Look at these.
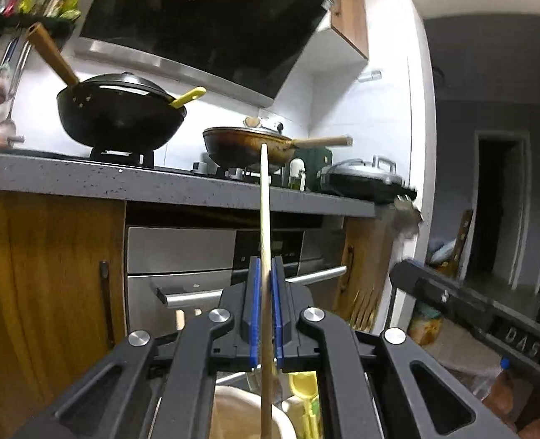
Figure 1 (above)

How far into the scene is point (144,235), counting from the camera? 14.0 inches
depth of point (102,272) 12.2 inches
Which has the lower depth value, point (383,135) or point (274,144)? Point (274,144)
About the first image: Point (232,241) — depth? 18.6 inches
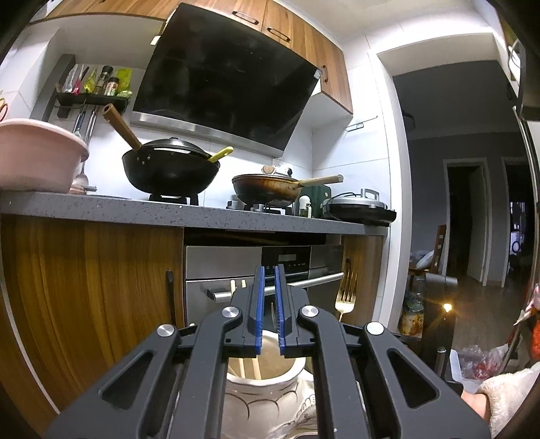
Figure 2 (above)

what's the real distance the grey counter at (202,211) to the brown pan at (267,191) 17.7 inches
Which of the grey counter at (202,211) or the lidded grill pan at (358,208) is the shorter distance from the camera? The grey counter
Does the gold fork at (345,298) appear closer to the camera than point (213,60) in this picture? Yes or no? Yes
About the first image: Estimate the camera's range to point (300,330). 3.0 inches
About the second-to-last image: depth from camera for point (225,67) 35.1 inches
